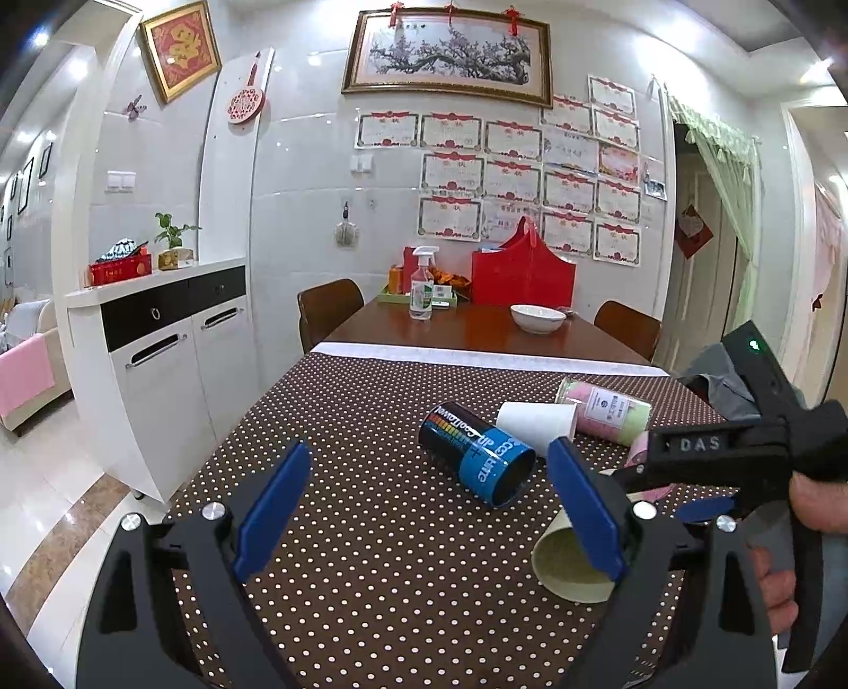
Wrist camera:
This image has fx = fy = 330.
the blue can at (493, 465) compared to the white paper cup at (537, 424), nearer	blue can
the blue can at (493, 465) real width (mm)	57
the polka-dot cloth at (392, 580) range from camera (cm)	20.2
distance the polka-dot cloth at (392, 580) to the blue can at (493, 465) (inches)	5.1
